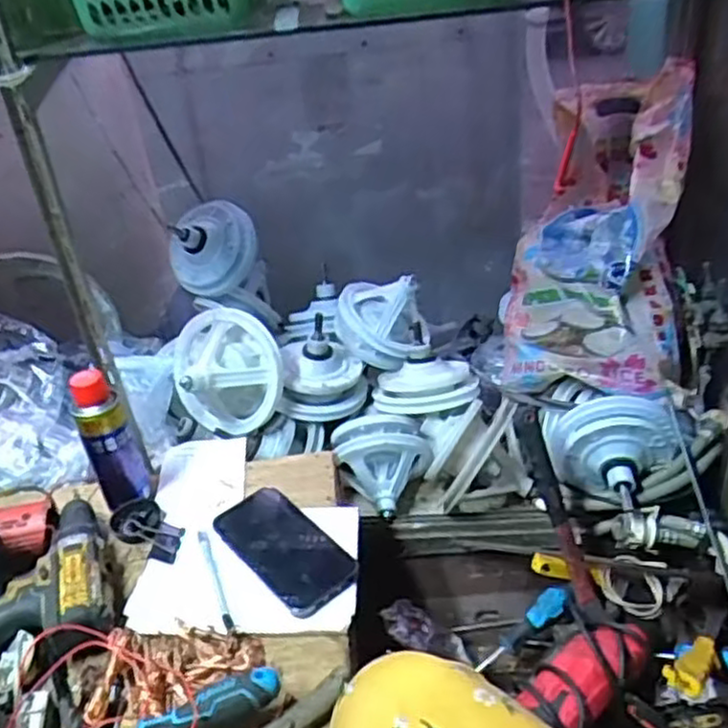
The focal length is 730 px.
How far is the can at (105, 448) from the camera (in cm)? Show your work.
Opposite edges: (80, 371), (134, 500)
True size across the line of sight ~ 15.4 cm
Size in pixels = sqrt((134 - 80)**2 + (500 - 371)**2) = 140 px
Depth = focal length * true size / size in pixels = 730 * 15.4 / 140 = 80.3 cm
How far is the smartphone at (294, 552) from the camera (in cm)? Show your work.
Opposite edges: (242, 500), (335, 598)
True size across the line of sight ~ 13.6 cm
Size in pixels = sqrt((335 - 242)**2 + (598 - 500)**2) = 135 px
Depth = focal length * true size / size in pixels = 730 * 13.6 / 135 = 73.5 cm
